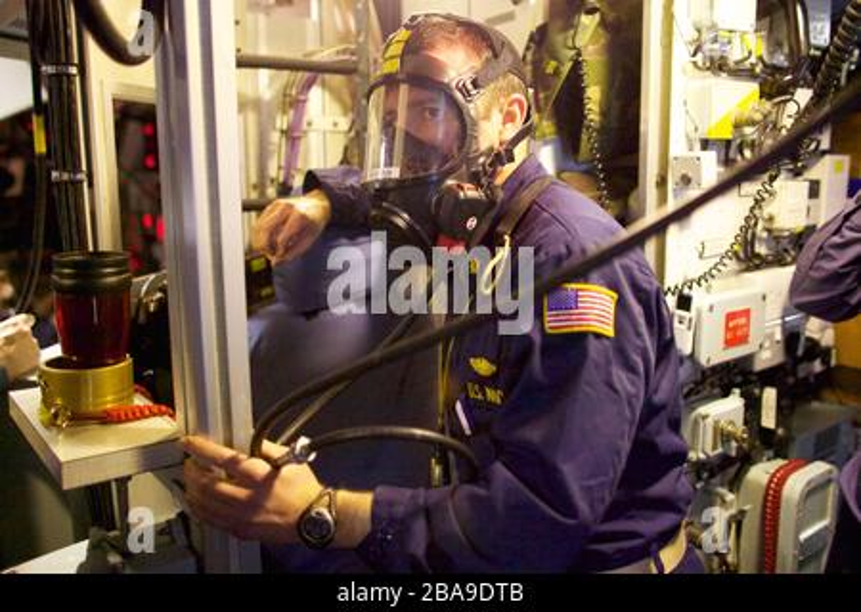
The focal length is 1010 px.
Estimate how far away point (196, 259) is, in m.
1.105
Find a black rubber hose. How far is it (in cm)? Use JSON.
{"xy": [387, 437], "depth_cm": 113.4}
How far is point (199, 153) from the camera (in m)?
1.096
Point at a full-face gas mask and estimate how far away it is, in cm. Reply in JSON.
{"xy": [433, 142], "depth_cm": 146.4}
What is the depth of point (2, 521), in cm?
185.2
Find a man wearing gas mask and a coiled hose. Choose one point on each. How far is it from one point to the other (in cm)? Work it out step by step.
Man wearing gas mask: pixel (502, 391), depth ≈ 129.7 cm
Coiled hose: pixel (594, 134), depth ≈ 201.5 cm
Gap in the image plane ≈ 50.8 cm
Depth gap = 201.5 − 129.7 = 71.8 cm
Distance = √(gap in the image plane² + depth gap²) = √(50.8² + 71.8²) = 88.0 cm
